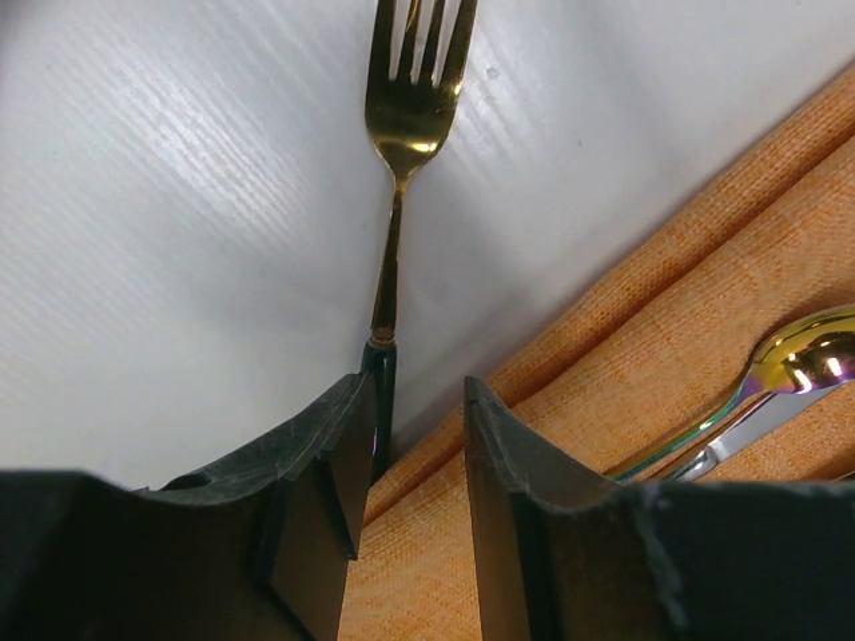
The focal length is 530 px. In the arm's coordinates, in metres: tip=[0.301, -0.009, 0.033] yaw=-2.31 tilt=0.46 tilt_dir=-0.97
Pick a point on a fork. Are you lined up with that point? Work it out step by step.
Fork: pixel (410, 106)
Going straight down, the gripper lands at: (412, 342)
Gap right in the picture ≈ 0.001 m
Gap up in the picture ≈ 0.072 m
Picture right, in the arm's axes = (cos(yaw), sin(yaw)) = (cos(-2.31), sin(-2.31)) = (-0.674, -0.739)
Picture up, in the arm's axes = (-sin(yaw), cos(yaw)) = (0.739, -0.674)
Move = gap right × picture right + gap up × picture up = 0.001 × (-0.674, -0.739) + 0.072 × (0.739, -0.674) = (0.053, -0.049) m
Goal = tip + move = (0.301, -0.009) + (0.053, -0.049) = (0.354, -0.058) m
Length of the move = √(0.053² + (-0.049)²) = 0.072 m
Lined up (within 0.02 m)? 0.072 ≥ 0.02, so no
